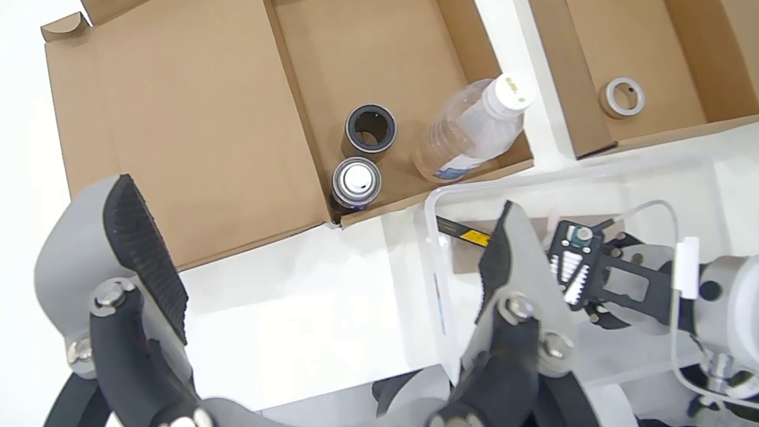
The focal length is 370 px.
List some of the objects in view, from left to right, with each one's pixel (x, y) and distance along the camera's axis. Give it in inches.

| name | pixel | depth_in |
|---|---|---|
| silver spray can | [357, 181] | 12.6 |
| black cylindrical container | [370, 129] | 15.1 |
| yellow black utility knife | [446, 226] | 15.9 |
| clear plastic bottle | [481, 122] | 10.9 |
| white tape roll | [609, 103] | 17.2 |
| clear plastic bin | [614, 184] | 17.1 |

